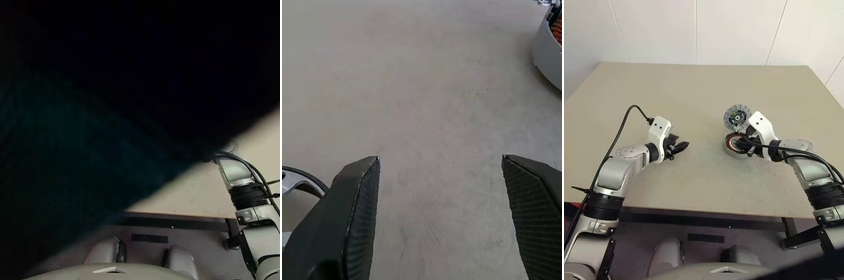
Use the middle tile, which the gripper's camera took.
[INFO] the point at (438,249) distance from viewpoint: 14.0 cm
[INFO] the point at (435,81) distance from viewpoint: 20.1 cm
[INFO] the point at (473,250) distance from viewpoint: 14.2 cm
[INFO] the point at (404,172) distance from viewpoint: 16.0 cm
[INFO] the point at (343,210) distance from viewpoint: 6.8 cm
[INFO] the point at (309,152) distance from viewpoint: 15.7 cm
